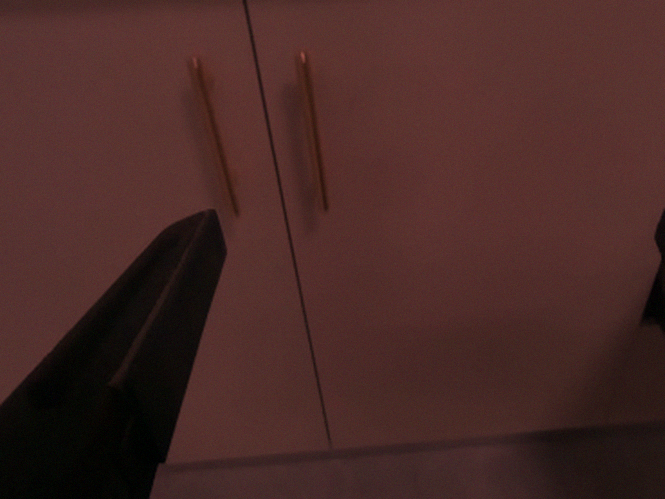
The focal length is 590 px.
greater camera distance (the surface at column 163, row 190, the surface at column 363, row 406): The surface at column 363, row 406
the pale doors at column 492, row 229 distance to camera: 21.8 inches
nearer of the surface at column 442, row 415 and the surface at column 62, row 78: The surface at column 62, row 78
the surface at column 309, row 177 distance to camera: 19.9 inches
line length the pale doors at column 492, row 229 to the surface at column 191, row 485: 24.1 inches
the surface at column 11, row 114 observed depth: 18.0 inches
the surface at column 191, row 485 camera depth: 34.9 inches
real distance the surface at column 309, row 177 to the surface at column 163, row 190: 4.8 inches
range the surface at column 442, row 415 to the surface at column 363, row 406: 4.4 inches
